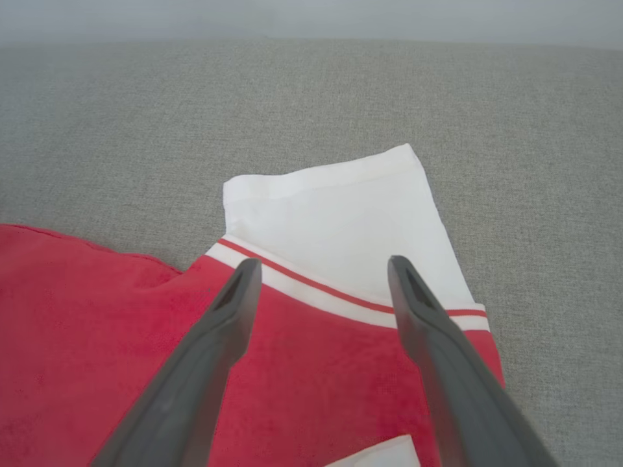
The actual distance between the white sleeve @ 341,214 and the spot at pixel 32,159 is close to 25 cm.
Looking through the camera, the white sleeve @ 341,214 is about 21 cm away.
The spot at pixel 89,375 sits 18 cm from the camera.
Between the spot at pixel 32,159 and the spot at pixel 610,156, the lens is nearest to the spot at pixel 610,156.
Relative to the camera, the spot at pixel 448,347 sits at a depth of 7 cm.
